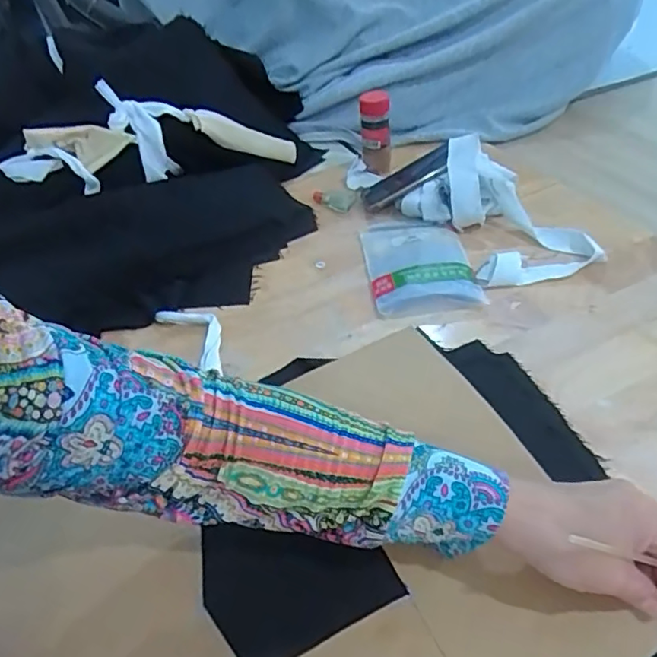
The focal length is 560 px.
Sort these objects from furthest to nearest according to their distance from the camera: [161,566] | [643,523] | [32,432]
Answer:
[161,566], [643,523], [32,432]

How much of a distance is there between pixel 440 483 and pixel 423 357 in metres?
0.177

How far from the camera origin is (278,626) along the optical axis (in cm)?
36.3

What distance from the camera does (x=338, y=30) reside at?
3.069 feet

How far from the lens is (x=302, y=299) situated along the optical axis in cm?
63.5

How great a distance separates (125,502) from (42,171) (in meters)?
0.546

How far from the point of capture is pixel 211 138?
786mm

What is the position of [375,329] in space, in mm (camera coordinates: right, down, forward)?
(48, 1, 580)

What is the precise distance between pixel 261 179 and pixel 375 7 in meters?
0.414

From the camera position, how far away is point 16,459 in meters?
0.281

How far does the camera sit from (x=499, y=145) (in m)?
0.858

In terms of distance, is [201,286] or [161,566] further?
[201,286]

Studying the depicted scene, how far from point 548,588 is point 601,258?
0.380m

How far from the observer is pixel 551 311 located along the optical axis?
0.575m

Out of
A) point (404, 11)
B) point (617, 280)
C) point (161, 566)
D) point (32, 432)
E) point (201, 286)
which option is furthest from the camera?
point (404, 11)

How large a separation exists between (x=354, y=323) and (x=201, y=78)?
0.555m

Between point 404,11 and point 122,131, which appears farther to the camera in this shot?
point 404,11

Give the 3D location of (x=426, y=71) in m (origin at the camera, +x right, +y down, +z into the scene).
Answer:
(0.157, -0.413, 0.910)

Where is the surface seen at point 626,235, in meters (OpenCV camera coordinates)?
(0.346, -0.108, 0.656)

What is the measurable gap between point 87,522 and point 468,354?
13.91 inches

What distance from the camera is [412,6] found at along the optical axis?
93.3cm

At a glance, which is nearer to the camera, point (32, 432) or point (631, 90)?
point (32, 432)

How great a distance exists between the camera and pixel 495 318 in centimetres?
57.4
